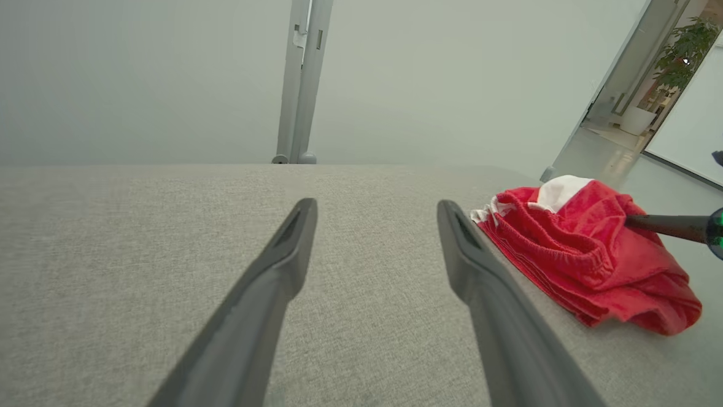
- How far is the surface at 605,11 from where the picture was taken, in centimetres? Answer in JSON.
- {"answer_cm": 81.7}
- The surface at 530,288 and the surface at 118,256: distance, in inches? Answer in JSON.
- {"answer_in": 12.8}
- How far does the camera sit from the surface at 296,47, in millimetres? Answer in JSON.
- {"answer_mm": 561}
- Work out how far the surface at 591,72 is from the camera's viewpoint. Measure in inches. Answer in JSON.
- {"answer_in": 37.0}
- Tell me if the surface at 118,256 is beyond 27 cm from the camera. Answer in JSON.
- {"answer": false}
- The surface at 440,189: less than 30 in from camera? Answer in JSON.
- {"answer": true}
